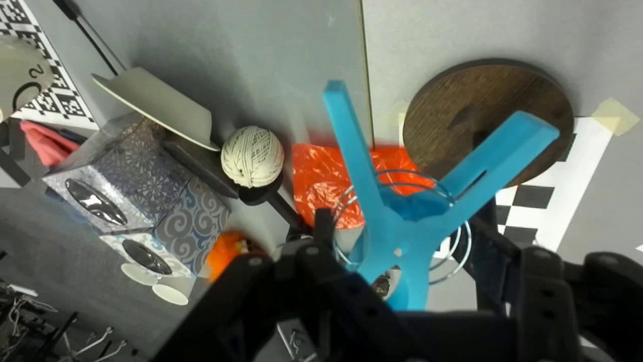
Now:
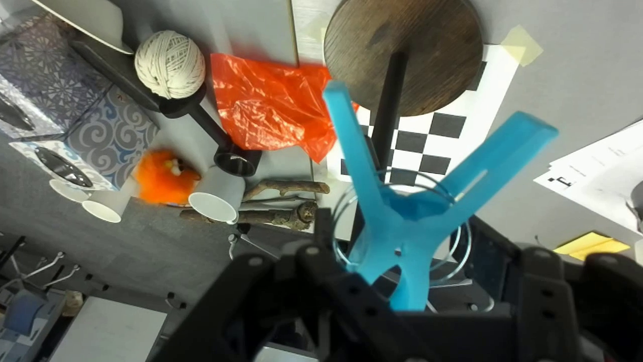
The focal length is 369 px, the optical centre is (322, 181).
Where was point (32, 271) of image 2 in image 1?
[82, 347]
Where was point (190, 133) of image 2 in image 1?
[260, 215]
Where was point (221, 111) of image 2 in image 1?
[296, 195]
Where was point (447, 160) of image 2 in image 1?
[533, 230]
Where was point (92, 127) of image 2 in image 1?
[175, 218]
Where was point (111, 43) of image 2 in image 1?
[201, 142]
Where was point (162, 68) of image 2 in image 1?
[247, 161]
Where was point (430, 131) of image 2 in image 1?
[513, 203]
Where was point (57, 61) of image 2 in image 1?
[150, 161]
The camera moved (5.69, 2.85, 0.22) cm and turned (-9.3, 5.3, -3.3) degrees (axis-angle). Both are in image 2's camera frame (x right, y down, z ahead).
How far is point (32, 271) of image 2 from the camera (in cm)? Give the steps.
Match in image 1: (82, 347)
Lens distortion: small
Corrected for the turn = (82, 347) rotated by (9.3, -5.3, 3.3) degrees = (38, 273)
Parallax in x = 38 - 32 = 6 px, too small to triangulate
Depth ≈ 408.4 cm
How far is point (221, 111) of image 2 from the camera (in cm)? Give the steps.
Match in image 1: (296, 195)
Lens distortion: small
Corrected for the turn = (296, 195) rotated by (9.3, -5.3, 3.3) degrees = (262, 132)
Parallax in x = 262 - 221 = 41 px
Pixels from centre = 262 - 322 = -60 px
Depth = (focal length × move right - pixels from centre × move ahead) / parallax = (369 × 5.69 - (-60) × 0.22) / 41 = (2099.61 - (-13.2)) / 41 = 2112.81 / 41 = 51.5 cm
